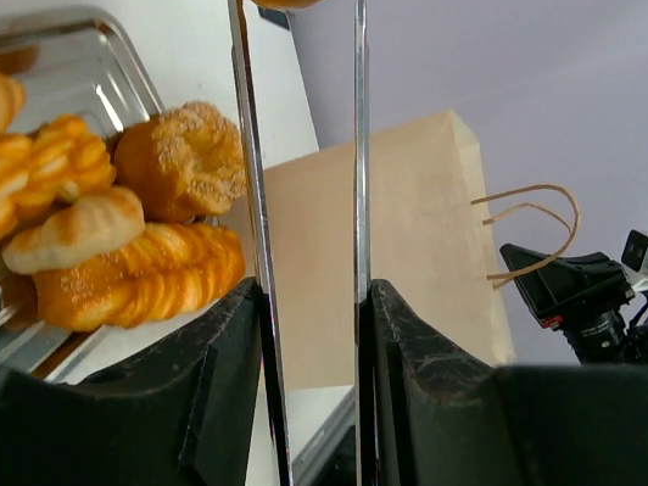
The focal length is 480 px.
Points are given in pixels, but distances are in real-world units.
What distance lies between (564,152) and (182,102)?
24.41 inches

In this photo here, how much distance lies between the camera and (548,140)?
2.633 ft

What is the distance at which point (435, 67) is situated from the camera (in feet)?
2.792

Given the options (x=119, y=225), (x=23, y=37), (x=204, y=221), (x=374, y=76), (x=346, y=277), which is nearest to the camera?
(x=119, y=225)

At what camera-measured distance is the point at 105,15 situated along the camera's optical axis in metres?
0.481

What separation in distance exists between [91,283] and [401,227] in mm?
289

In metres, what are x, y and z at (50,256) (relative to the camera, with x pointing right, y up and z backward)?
(-0.195, -0.010, -0.344)

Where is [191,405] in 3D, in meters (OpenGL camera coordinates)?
(-0.021, -0.025, -0.075)

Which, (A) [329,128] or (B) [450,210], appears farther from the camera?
(A) [329,128]

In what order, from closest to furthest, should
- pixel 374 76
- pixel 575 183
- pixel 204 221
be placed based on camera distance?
pixel 204 221 → pixel 575 183 → pixel 374 76

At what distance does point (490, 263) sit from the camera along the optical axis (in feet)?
1.615

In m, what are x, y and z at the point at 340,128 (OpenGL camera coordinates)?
(0.033, 0.225, -0.938)

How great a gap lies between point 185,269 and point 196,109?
15.9cm

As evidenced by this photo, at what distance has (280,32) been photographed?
2.805 feet

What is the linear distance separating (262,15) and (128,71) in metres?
0.376

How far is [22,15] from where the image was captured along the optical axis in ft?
1.317

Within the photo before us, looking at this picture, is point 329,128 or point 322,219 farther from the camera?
point 329,128

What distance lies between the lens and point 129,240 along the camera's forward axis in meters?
0.381

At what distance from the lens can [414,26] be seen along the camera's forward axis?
85.1cm

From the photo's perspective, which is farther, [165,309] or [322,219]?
[322,219]

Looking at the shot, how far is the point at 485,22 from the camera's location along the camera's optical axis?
0.807m

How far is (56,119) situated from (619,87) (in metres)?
0.795

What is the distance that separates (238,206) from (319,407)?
0.364 meters
